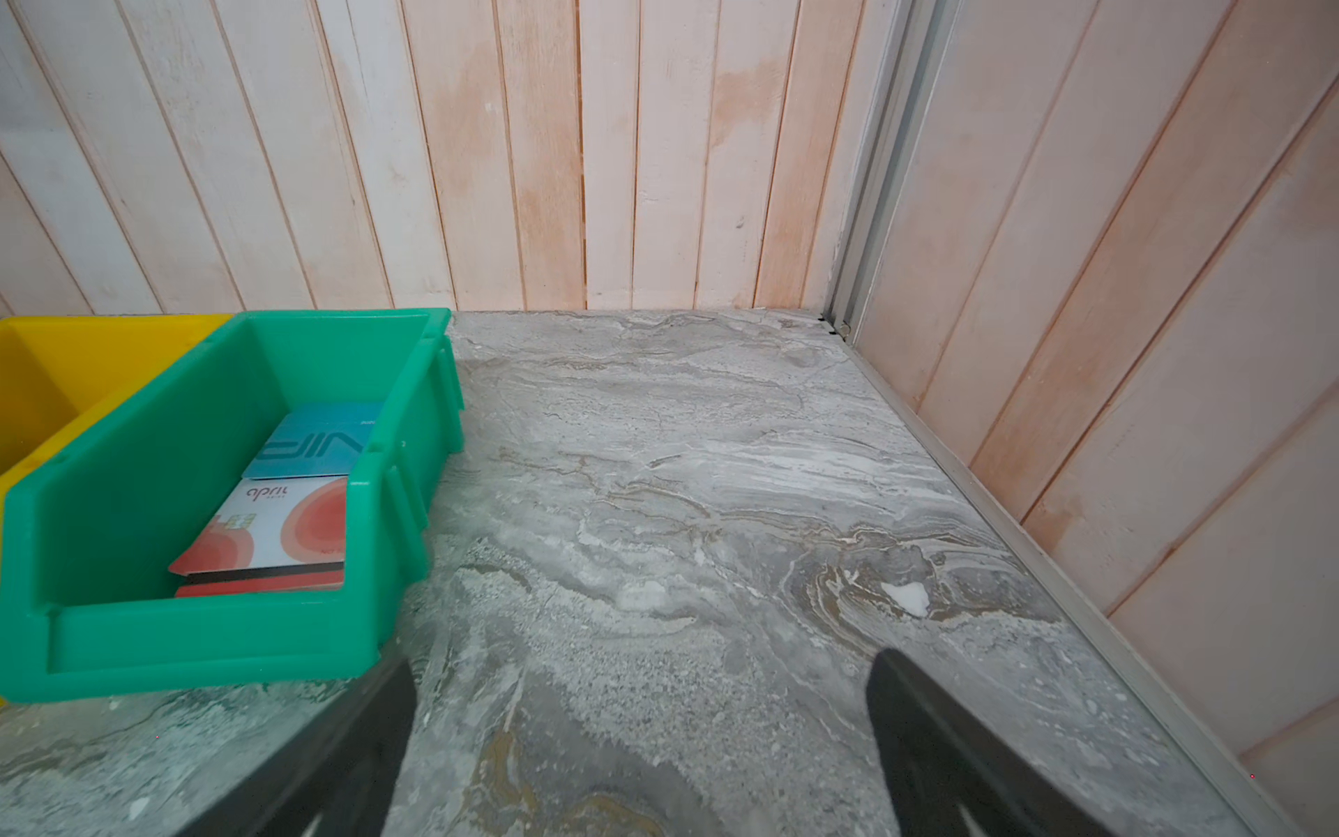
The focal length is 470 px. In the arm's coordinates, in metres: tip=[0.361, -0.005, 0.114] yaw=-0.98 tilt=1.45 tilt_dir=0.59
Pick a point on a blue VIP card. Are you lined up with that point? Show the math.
Blue VIP card: pixel (318, 441)
Spot straight below the gripper: below the picture
Error right in the picture ≈ -0.181 m
Error up in the picture ≈ 0.167 m
Picture right, in the arm's axes = (cos(yaw), sin(yaw)) = (cos(-0.98), sin(-0.98)) = (0.557, -0.830)
Picture up, in the arm's axes = (-sin(yaw), cos(yaw)) = (0.830, 0.557)
Move = error right · picture right + error up · picture up = -0.181 · (0.557, -0.830) + 0.167 · (0.830, 0.557) = (0.038, 0.243) m
Goal = tip + move = (0.361, -0.005) + (0.038, 0.243) = (0.399, 0.238) m
Length of the move = √(0.038² + 0.243²) = 0.246 m
Lined up (within 0.02 m)? 0.246 ≥ 0.02, so no
